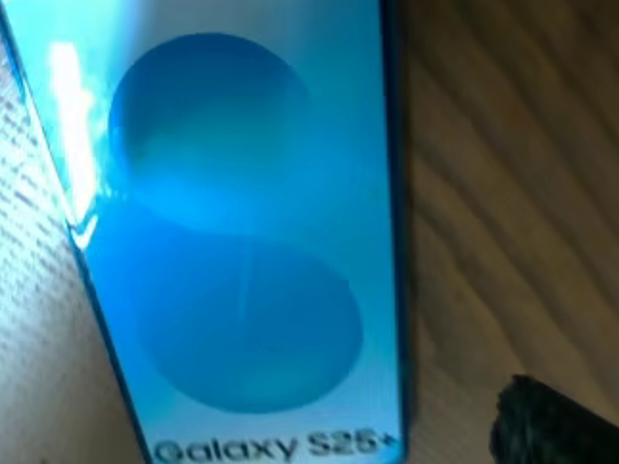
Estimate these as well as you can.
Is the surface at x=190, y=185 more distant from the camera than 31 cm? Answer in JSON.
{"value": false}

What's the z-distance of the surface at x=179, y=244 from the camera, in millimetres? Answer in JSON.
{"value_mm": 141}

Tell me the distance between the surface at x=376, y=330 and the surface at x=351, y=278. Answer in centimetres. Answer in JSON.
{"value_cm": 1.7}

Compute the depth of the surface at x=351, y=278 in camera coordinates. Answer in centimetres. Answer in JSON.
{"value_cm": 14.9}

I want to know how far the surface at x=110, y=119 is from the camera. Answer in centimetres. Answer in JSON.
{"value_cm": 12.4}

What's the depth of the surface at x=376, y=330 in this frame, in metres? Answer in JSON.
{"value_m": 0.157}

